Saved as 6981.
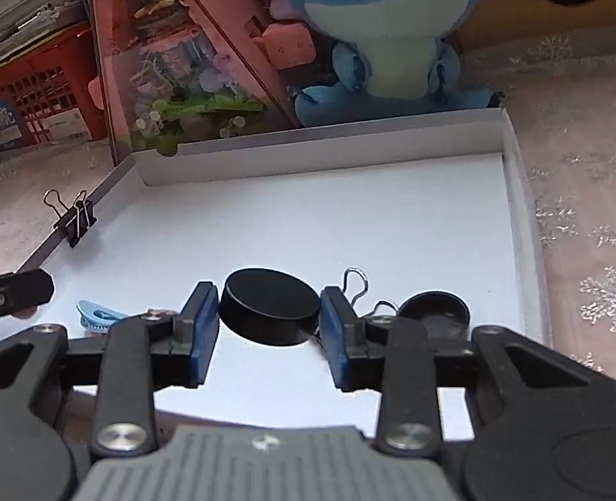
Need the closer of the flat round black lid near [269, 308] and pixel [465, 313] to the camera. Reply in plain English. It looks like the flat round black lid near [269, 308] is nearer.
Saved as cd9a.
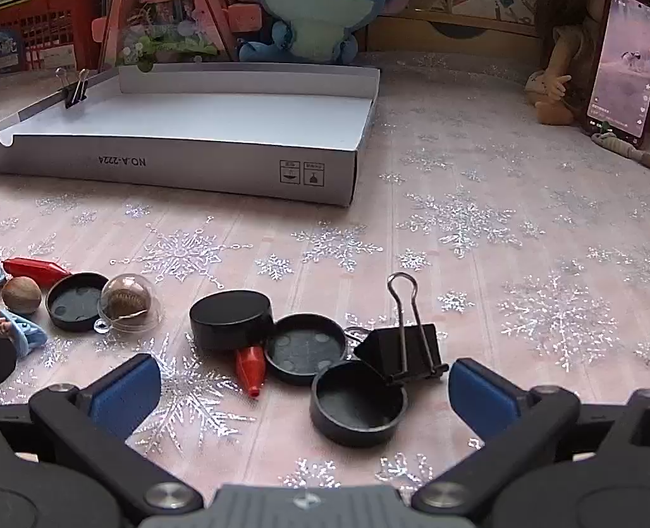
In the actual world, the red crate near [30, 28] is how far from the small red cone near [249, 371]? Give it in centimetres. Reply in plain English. Straight line: 68.5cm.
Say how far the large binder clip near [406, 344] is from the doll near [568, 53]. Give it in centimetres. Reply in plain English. Close to 45.9cm.
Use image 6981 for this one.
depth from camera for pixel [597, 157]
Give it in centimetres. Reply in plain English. 28.0cm, roughly.
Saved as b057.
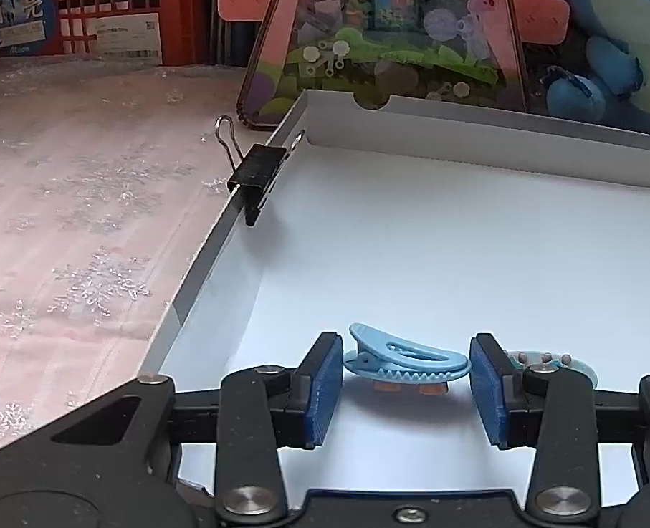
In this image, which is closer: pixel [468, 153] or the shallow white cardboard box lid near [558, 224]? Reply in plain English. The shallow white cardboard box lid near [558, 224] is the nearer one.
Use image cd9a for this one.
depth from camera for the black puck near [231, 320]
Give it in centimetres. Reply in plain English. Approximately 17.5cm.
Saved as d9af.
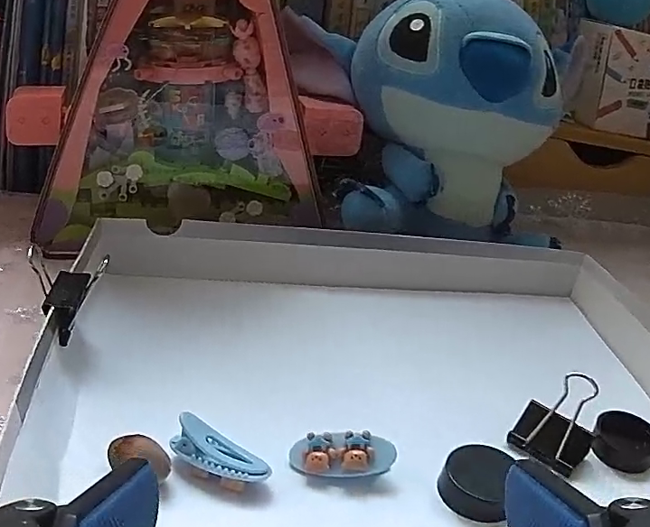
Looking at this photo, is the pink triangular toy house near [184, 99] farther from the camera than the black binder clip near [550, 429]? Yep
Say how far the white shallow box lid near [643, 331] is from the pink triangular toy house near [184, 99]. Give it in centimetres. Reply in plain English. I get 29.4cm.
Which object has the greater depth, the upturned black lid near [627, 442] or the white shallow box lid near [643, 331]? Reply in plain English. My answer is the white shallow box lid.
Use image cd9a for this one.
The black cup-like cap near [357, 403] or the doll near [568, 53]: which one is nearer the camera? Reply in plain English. The black cup-like cap.
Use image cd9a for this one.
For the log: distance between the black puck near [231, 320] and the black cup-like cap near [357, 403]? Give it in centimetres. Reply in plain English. Around 5.7cm.
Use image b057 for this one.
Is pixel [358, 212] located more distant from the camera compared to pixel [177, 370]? Yep
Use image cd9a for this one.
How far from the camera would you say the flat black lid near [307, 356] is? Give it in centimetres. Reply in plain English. The camera is 18.1cm from the flat black lid near [307, 356].
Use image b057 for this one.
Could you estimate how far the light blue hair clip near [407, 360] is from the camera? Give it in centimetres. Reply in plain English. That's 15.5cm.
